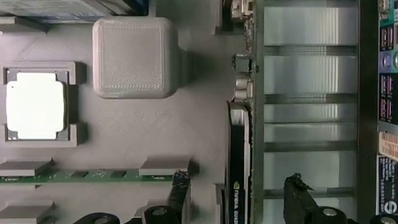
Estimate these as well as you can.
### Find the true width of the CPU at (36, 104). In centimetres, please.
approximately 4.4 cm

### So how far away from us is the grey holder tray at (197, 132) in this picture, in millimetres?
approximately 253 mm

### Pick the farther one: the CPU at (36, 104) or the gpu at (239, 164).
the CPU

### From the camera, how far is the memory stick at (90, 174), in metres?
approximately 0.238 m

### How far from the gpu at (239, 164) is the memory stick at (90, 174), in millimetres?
approximately 127 mm

